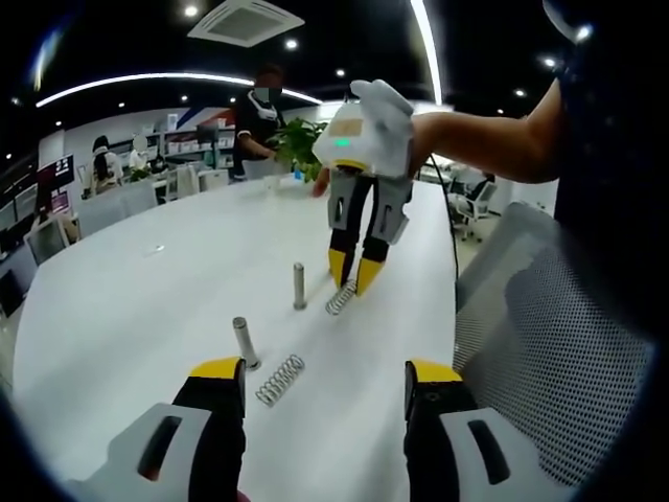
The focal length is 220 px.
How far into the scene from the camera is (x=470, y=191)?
2683 mm

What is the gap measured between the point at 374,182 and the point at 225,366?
0.654ft

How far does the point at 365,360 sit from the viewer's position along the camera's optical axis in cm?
19.9

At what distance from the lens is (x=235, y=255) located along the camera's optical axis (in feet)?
1.26

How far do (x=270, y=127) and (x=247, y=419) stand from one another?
5.023 feet

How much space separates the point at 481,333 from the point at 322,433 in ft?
0.74

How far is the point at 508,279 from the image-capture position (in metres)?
0.22

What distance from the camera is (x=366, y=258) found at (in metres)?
0.22

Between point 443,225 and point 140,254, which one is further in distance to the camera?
point 443,225

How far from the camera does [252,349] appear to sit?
176 millimetres

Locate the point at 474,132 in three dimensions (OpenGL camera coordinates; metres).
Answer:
(0.176, 0.155, -0.195)

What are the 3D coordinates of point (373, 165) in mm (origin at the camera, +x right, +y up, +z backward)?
(33, 70, -155)

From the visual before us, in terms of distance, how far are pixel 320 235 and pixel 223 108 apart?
5041 mm

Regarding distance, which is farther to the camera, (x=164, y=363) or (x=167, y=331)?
(x=167, y=331)

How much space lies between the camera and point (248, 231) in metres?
0.50

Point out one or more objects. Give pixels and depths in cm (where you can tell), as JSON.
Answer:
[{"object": "free spring", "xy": [280, 380], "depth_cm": 16.9}, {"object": "person", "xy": [262, 116], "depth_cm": 117.5}, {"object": "mesh-backed chair", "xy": [544, 315]}]

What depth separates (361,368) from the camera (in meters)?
0.19

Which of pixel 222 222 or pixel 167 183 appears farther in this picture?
pixel 167 183
